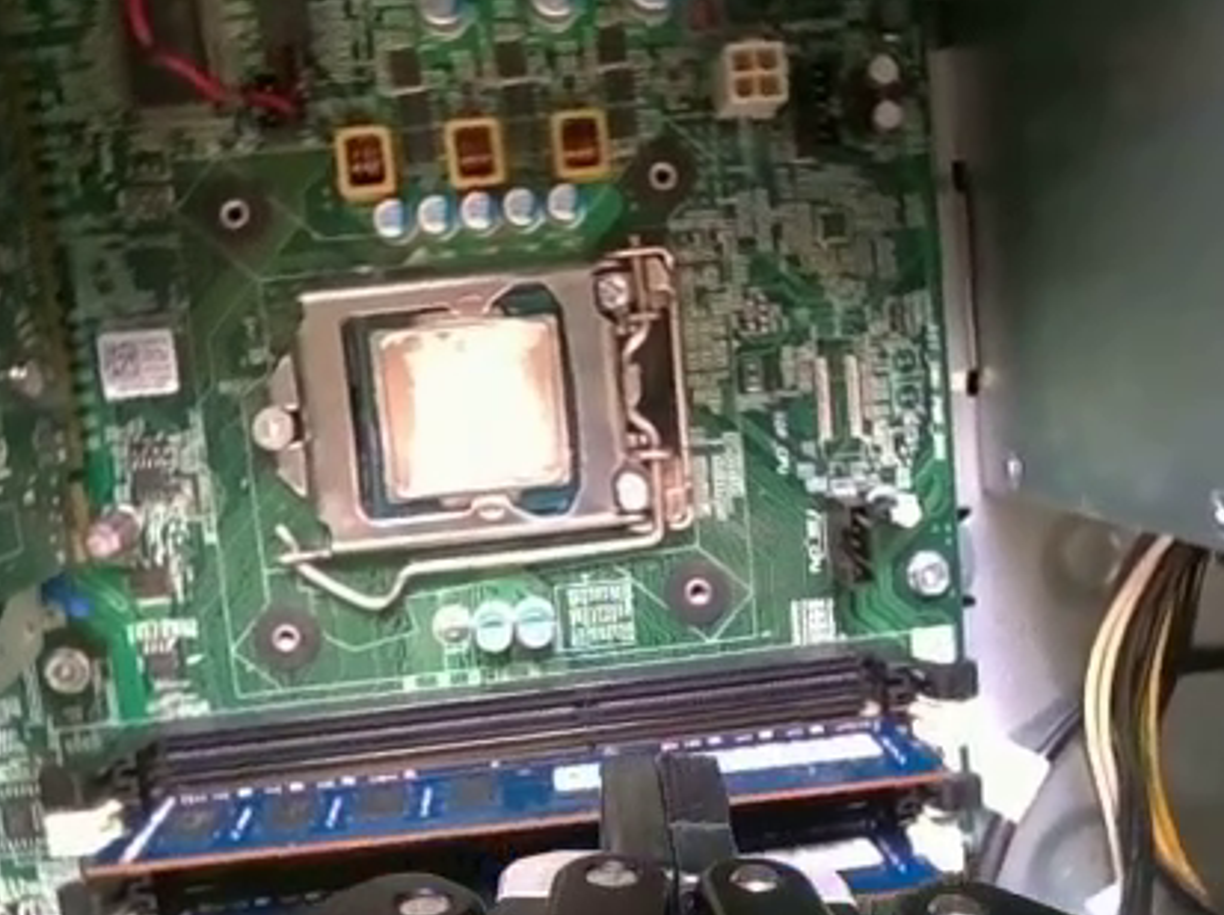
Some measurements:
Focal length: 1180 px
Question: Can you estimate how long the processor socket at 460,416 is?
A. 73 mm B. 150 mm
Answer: A.

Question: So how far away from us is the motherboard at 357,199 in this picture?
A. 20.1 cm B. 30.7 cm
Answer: A.

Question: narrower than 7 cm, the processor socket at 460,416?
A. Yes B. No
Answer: A.

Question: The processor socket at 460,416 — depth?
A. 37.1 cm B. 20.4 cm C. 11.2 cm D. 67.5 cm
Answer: B.

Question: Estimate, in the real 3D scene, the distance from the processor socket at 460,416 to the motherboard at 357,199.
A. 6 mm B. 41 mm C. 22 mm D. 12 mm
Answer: B.

